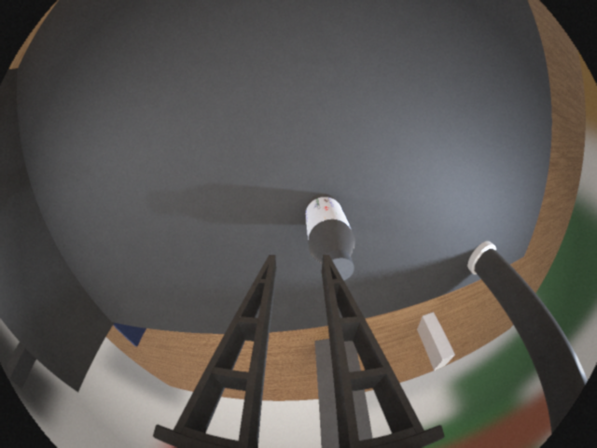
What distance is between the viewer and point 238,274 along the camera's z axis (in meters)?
0.370

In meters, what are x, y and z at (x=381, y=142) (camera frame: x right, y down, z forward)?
(0.118, -0.116, 0.258)

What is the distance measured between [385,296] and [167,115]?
53.4cm

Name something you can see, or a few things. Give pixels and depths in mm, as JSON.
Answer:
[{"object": "bottle", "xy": [329, 233], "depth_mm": 205}]

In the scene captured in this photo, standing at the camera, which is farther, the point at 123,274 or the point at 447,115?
the point at 123,274

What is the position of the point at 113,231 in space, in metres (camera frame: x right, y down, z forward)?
(-0.413, 0.018, 0.324)

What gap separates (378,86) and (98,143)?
0.489 m

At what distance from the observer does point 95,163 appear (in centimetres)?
25.0

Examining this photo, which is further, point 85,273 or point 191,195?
point 85,273

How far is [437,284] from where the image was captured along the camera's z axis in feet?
1.313

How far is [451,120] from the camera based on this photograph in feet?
0.764

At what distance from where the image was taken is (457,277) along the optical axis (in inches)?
15.58

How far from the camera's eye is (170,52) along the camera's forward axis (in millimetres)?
182

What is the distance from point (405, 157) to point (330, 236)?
0.181m

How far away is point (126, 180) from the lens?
0.273 metres

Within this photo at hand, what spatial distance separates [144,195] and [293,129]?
11.01 inches

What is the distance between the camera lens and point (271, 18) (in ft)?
0.562
